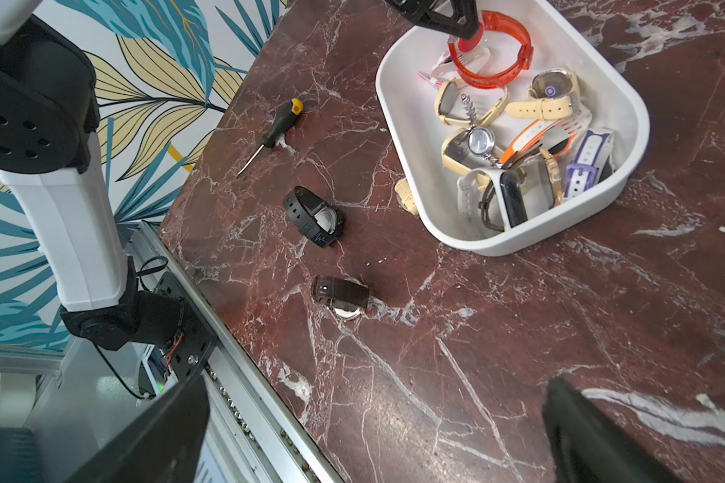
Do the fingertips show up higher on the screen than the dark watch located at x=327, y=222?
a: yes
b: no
b
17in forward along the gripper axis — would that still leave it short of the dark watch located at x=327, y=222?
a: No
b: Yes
a
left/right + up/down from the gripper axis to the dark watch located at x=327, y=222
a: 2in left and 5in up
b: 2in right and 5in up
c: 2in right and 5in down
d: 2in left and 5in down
d
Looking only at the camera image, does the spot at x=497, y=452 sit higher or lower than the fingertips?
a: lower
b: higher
a
